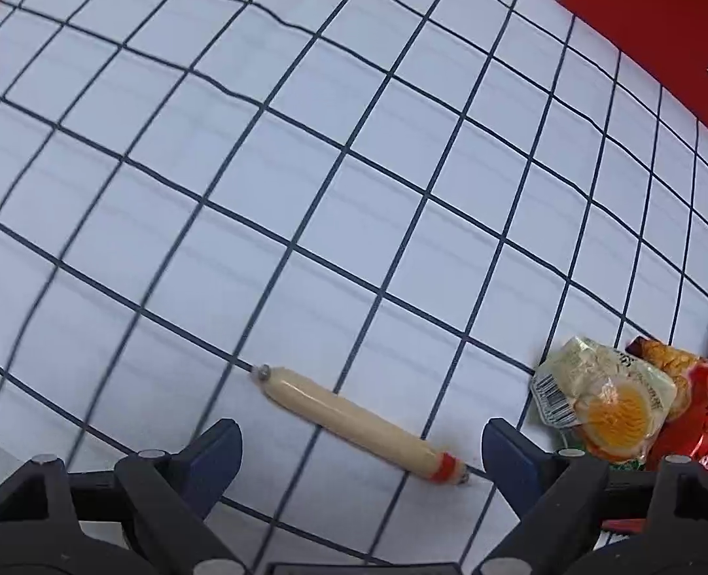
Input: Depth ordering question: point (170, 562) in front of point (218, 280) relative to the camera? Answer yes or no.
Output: yes
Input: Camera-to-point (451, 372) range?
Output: 18.2 cm
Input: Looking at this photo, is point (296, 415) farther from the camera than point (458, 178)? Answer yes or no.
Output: no
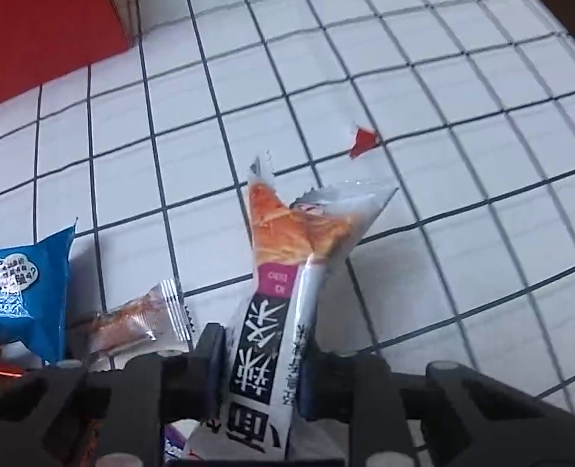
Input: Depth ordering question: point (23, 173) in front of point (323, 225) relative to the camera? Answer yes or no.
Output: no
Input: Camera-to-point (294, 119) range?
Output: 23.0 cm
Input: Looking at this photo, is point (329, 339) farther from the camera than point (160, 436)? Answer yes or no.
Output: yes
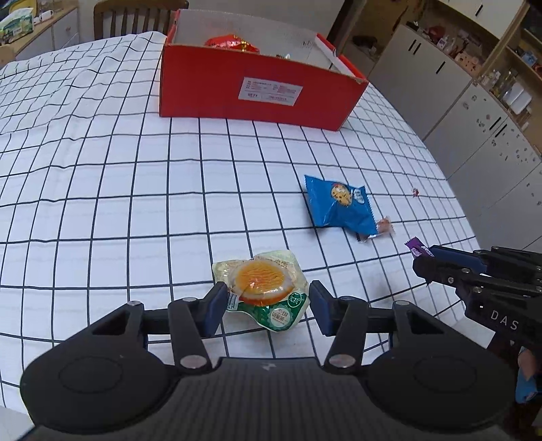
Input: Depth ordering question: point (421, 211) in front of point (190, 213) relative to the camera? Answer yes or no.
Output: no
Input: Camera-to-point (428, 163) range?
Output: 44.7 cm
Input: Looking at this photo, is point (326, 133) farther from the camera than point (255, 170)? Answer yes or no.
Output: yes
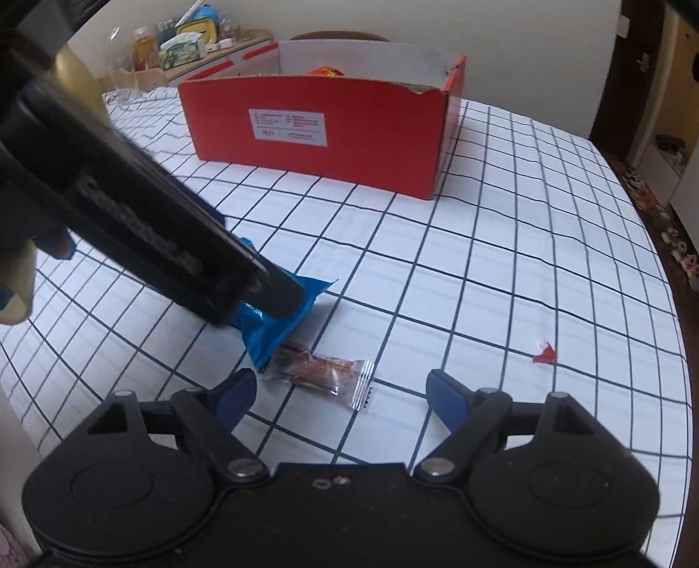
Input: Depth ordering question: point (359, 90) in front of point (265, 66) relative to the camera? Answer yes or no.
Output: yes
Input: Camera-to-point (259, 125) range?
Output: 26.7 cm
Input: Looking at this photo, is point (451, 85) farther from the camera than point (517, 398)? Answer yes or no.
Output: yes
